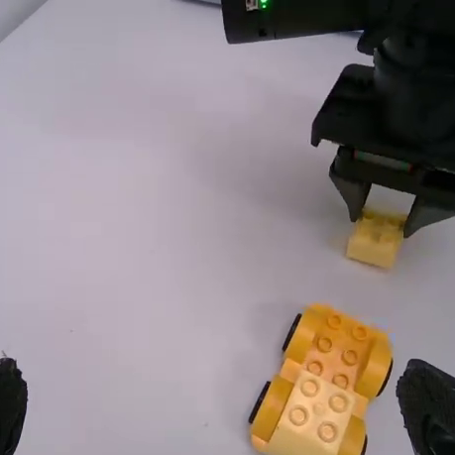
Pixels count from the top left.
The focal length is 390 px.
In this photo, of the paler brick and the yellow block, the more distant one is the yellow block.
